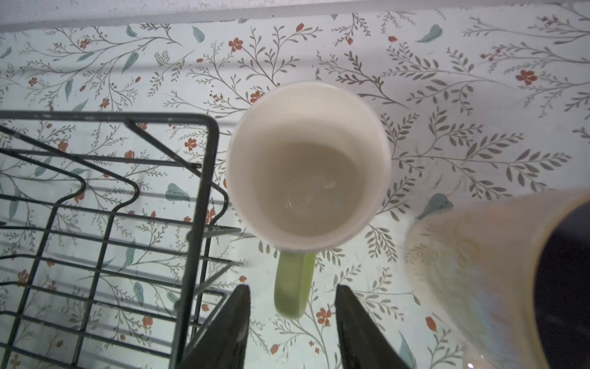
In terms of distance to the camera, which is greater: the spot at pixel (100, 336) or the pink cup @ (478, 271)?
the spot at pixel (100, 336)

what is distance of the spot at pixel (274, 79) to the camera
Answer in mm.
approx. 236 mm

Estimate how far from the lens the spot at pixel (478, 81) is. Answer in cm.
approx. 19.8 cm

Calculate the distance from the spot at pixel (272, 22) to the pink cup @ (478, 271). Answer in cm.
approx. 29.3 cm

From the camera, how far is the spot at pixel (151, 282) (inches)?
approx. 8.3 in

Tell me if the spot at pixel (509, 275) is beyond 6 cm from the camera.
yes

